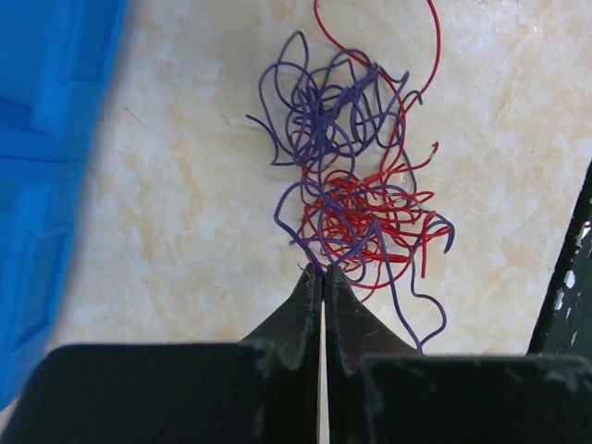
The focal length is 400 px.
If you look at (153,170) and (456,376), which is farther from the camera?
(153,170)

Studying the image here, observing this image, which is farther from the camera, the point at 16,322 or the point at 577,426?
the point at 16,322

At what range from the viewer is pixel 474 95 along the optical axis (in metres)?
0.237

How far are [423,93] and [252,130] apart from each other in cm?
10.8

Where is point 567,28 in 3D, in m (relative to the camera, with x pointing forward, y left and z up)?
(0.224, -0.161, 0.115)

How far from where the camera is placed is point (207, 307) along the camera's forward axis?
28.0cm

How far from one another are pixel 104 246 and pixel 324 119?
168 mm

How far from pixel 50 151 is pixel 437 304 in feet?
0.801

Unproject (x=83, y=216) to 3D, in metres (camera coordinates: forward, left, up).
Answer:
(0.273, 0.140, 0.003)

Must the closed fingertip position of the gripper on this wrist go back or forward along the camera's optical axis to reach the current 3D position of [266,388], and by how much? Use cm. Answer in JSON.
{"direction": "back", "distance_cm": 11.2}

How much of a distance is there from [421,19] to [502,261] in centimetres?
16.1

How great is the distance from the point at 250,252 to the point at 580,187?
219mm

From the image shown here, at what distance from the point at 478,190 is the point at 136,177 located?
0.723ft

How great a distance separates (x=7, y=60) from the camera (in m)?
0.252

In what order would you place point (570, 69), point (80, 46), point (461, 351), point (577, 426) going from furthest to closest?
point (461, 351)
point (570, 69)
point (80, 46)
point (577, 426)

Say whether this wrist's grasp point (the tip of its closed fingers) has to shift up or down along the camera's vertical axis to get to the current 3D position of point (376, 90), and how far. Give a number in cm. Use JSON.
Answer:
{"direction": "up", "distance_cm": 10.0}

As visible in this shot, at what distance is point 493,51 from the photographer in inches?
9.08

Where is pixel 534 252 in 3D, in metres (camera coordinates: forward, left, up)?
(0.254, -0.158, -0.021)

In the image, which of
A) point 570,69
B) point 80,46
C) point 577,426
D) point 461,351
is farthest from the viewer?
point 461,351

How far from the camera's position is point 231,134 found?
0.254 meters

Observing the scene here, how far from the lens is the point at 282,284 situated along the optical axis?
0.893 feet

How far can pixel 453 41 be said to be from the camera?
231mm

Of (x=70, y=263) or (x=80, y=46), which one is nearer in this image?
(x=80, y=46)

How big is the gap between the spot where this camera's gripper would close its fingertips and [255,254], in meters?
0.126

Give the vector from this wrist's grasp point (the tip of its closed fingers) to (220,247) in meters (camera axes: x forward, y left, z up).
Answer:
(0.121, 0.060, 0.002)

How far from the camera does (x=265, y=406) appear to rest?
1.42 inches

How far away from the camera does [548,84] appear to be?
232 millimetres
